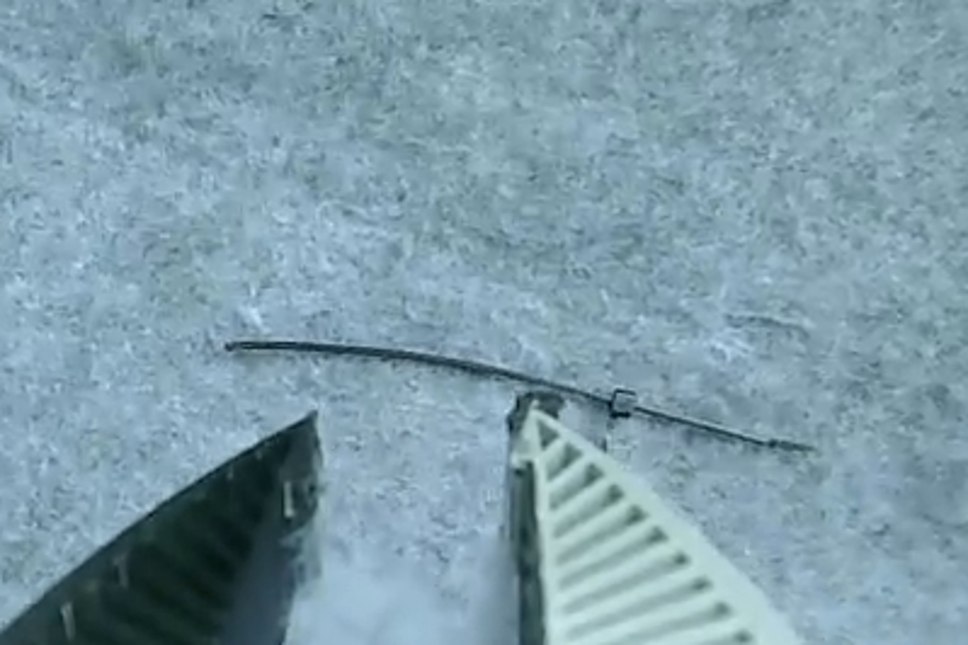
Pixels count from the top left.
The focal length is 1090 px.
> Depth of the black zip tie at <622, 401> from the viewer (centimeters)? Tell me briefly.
In this image, the depth of the black zip tie at <622, 401> is roughly 20.4 centimetres.
